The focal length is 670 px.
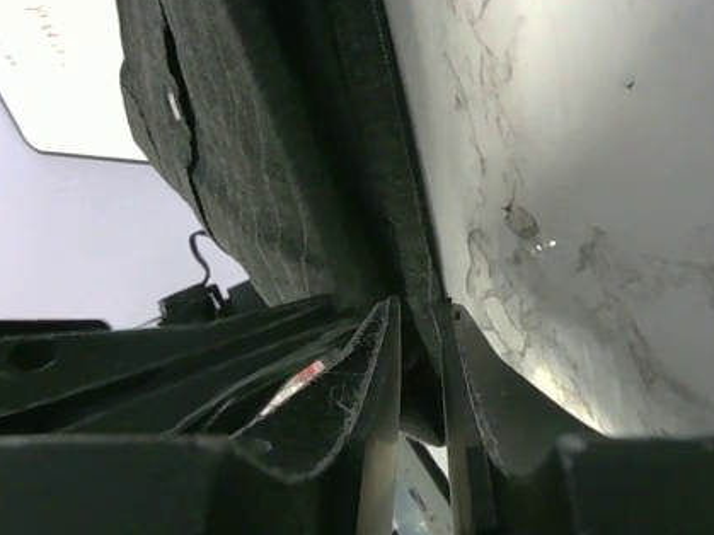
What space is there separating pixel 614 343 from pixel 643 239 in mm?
27

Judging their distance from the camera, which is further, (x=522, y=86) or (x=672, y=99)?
(x=522, y=86)

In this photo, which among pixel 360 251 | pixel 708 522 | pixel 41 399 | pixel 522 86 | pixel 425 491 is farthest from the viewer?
pixel 425 491

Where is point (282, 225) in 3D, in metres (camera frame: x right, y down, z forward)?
(-0.022, -0.013, 0.206)

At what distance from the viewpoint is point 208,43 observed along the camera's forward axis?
0.641 ft

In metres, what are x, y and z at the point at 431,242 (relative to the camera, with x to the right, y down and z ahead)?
(0.021, -0.007, 0.182)

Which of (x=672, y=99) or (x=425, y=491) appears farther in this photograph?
(x=425, y=491)

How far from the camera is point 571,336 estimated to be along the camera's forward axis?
0.409 ft

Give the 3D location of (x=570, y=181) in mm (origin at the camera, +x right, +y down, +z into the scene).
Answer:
(33, -13, 100)

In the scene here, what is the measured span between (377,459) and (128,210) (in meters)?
0.89

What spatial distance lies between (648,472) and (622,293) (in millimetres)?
73

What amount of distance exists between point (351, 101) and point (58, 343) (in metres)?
0.09

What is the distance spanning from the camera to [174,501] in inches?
1.35

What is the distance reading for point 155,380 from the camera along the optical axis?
16.6 centimetres

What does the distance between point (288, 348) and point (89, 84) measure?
0.63 metres

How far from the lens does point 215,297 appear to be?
667 millimetres

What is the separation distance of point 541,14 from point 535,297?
6.2 centimetres

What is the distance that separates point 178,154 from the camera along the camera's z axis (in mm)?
294

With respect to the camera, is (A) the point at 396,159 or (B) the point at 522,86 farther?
(A) the point at 396,159

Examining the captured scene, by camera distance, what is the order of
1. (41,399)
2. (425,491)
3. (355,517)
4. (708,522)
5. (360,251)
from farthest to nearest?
(425,491) → (360,251) → (41,399) → (355,517) → (708,522)

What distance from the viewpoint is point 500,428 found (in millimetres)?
80

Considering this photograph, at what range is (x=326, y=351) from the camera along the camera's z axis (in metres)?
0.18

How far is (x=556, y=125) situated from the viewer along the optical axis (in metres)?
0.10
